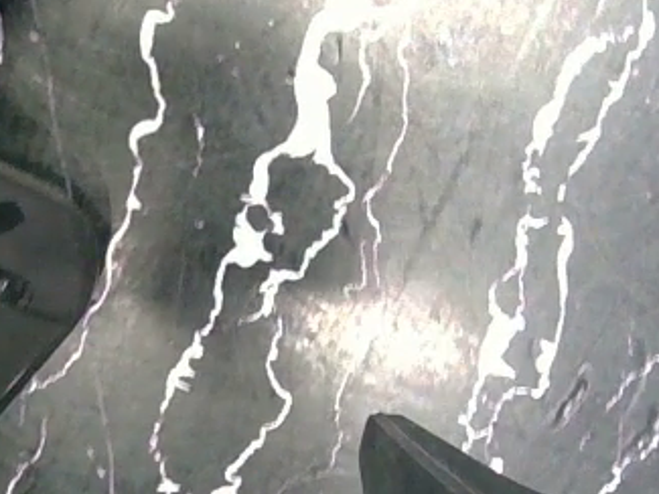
* **distance from camera to the surface at (29, 47):** 19.2 cm
* **distance from camera to the surface at (177, 312):** 21.2 cm
* **distance from camera to the surface at (209, 13):** 19.5 cm
